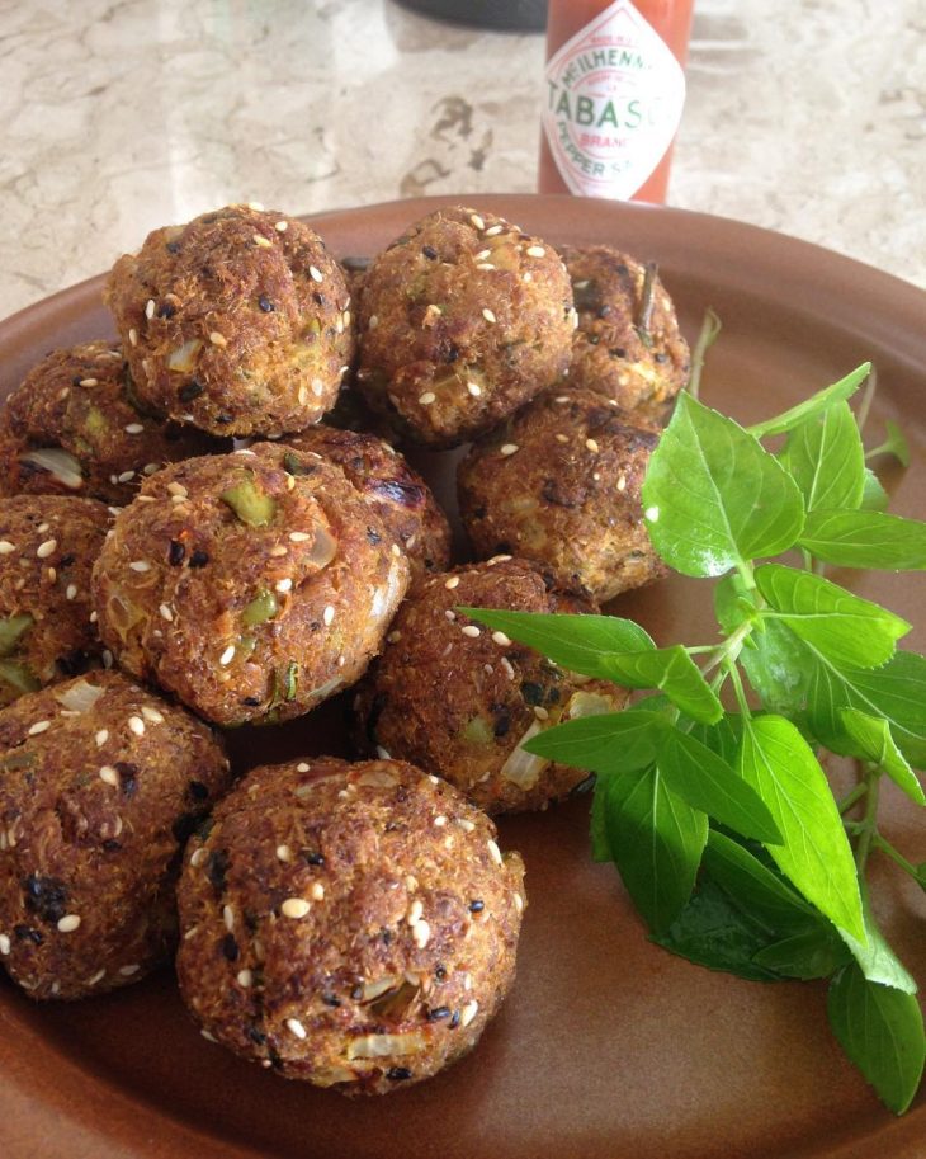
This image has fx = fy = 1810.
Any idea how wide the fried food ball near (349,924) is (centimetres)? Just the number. 4.3
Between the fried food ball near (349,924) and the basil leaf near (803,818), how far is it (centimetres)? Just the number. 6.2
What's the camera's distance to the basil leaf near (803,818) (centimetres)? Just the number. 24.0
